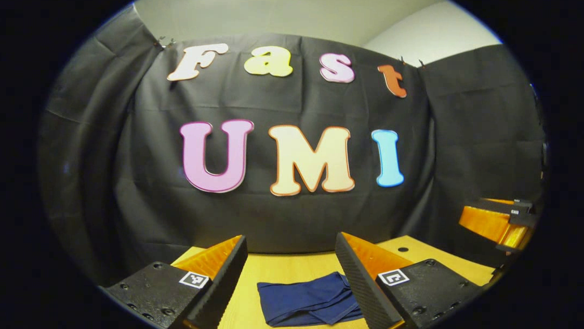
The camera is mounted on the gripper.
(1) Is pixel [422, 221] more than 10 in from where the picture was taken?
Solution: yep
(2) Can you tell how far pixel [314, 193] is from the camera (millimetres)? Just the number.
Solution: 625
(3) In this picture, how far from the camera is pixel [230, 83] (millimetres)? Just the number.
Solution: 628
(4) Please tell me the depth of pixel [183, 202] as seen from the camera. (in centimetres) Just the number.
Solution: 58.1
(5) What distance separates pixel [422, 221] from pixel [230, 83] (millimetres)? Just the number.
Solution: 1207
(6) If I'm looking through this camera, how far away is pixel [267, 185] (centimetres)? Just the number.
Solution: 60.6
